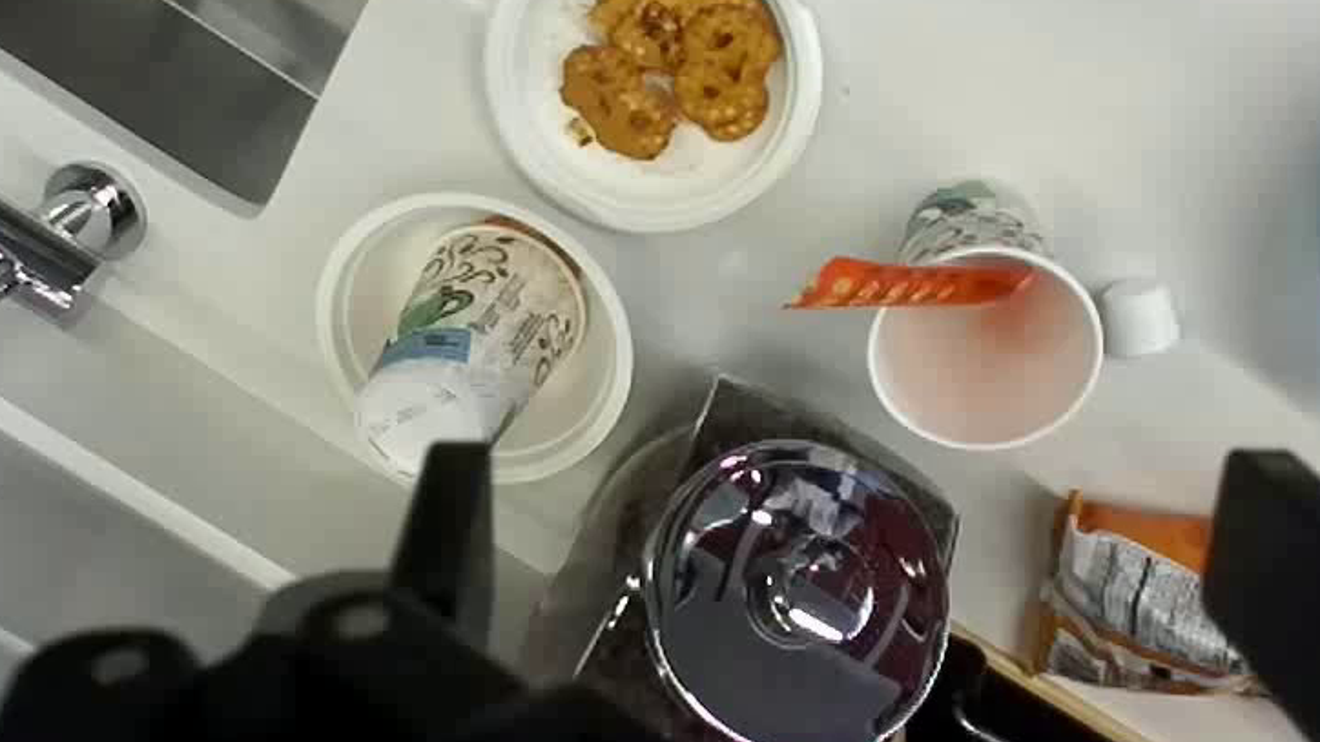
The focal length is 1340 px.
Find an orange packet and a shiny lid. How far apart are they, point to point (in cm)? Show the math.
Orange packet: pixel (857, 283), depth: about 55.9 cm
Shiny lid: pixel (794, 566), depth: about 59.6 cm
Gap across the image: about 12.5 cm
Depth gap = 59.6 - 55.9 = 3.7 cm
Distance = sqrt(gap across the image^2 + depth gap^2) = sqrt(12.5^2 + 3.7^2) = 13.0 cm
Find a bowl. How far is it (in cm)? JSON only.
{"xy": [671, 192], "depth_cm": 63.6}
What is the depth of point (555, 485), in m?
0.732
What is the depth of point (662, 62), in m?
0.598
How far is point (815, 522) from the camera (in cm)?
59.9
